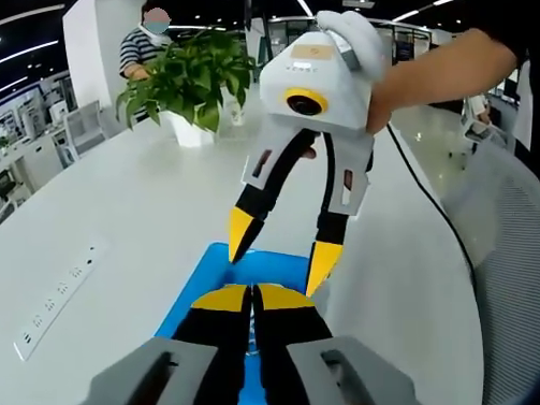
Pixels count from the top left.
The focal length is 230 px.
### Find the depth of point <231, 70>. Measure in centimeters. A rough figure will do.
49 centimeters

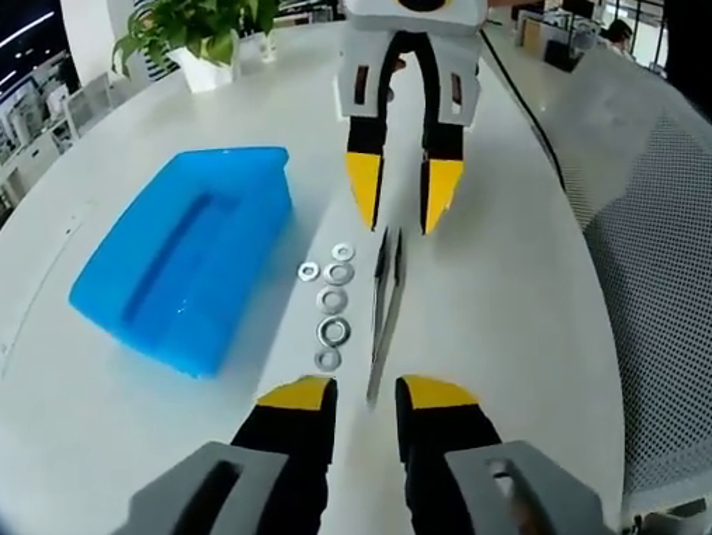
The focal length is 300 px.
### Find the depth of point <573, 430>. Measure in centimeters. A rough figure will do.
12 centimeters

